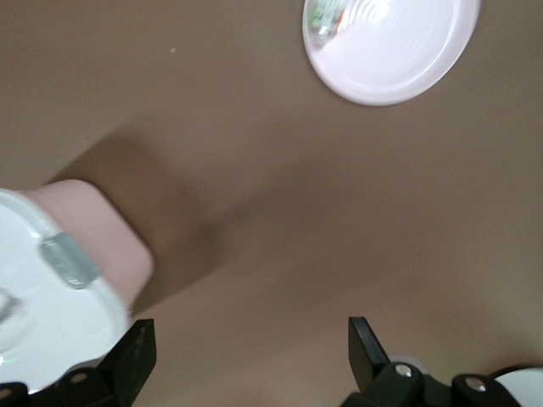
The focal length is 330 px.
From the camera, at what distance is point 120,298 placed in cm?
39.1

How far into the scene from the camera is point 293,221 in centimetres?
47.8

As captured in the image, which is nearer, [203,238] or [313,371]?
[203,238]

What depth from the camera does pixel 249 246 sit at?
0.501 metres

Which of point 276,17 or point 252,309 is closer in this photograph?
point 276,17

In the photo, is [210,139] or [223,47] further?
[210,139]

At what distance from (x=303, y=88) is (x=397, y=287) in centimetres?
32.1

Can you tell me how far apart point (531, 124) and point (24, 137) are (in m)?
0.687

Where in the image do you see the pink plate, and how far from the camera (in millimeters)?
(390,47), 380 millimeters

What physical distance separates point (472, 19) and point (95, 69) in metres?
0.460

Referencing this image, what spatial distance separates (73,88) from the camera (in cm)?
44.5

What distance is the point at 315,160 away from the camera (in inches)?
17.42

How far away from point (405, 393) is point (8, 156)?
60.8 centimetres

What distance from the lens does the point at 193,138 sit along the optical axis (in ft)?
1.480

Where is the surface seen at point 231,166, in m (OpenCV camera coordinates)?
(-0.059, -0.053, 0.459)

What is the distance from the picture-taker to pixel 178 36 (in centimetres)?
40.6

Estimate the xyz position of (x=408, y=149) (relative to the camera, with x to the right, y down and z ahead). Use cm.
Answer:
(17.5, -7.1, 42.3)

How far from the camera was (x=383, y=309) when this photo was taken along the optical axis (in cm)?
51.4
